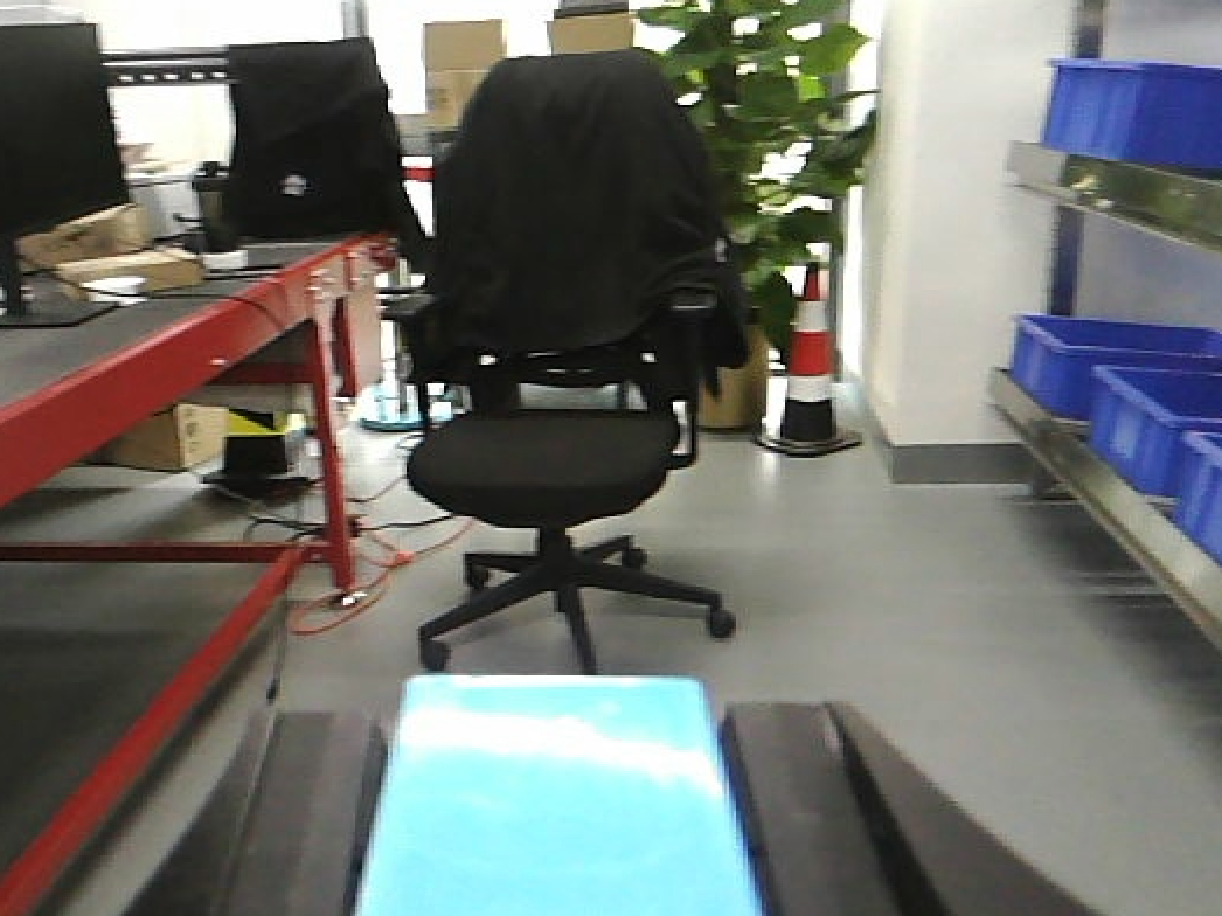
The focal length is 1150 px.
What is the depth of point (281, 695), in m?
2.178
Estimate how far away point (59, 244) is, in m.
2.278
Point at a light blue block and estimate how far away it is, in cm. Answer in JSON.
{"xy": [559, 863], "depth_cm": 8.5}
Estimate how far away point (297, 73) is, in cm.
243.5
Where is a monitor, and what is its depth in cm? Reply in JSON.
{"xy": [10, 141], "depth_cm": 176.8}
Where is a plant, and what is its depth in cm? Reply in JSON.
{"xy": [772, 92], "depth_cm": 294.8}
